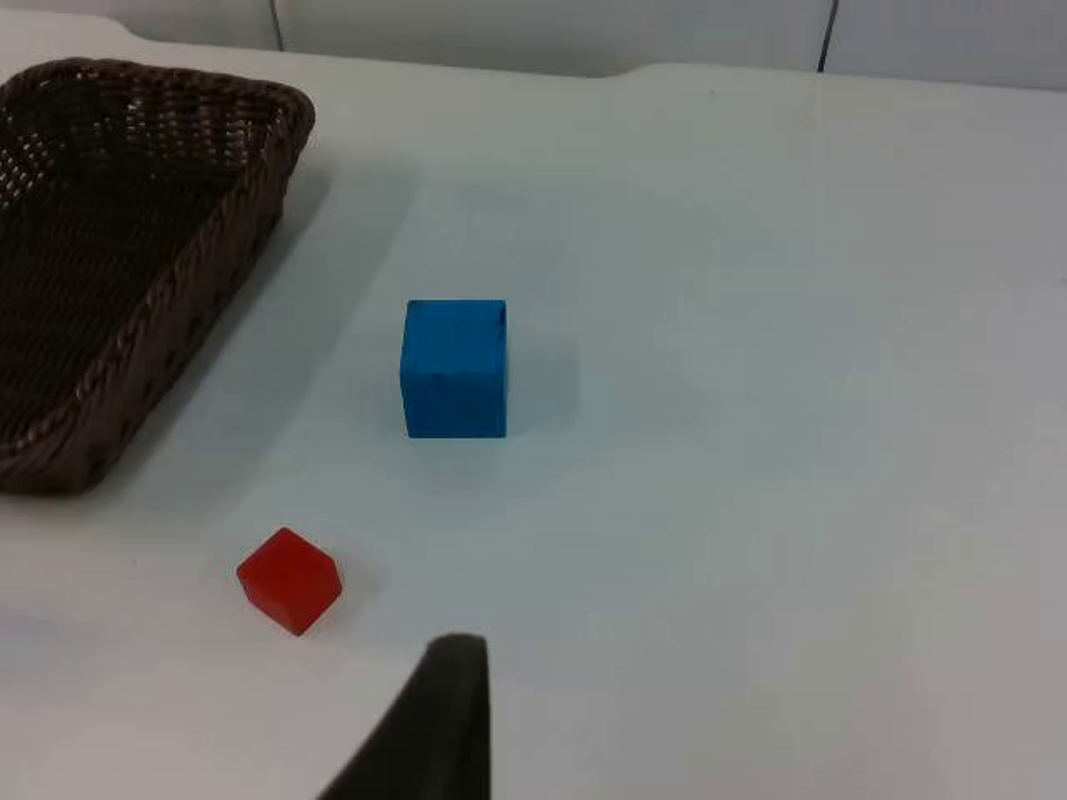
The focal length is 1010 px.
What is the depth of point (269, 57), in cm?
74.4
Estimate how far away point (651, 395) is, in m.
0.528
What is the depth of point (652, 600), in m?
0.448
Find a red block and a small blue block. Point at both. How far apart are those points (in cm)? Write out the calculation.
Red block: pixel (290, 579), depth ≈ 42.7 cm
Small blue block: pixel (454, 359), depth ≈ 47.4 cm
Gap across the image ≈ 11.6 cm
Depth gap = 47.4 - 42.7 = 4.7 cm
Distance = sqrt(gap across the image^2 + depth gap^2) = sqrt(11.6^2 + 4.7^2) = 12.5 cm
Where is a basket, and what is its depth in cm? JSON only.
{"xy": [145, 174], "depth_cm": 63.0}
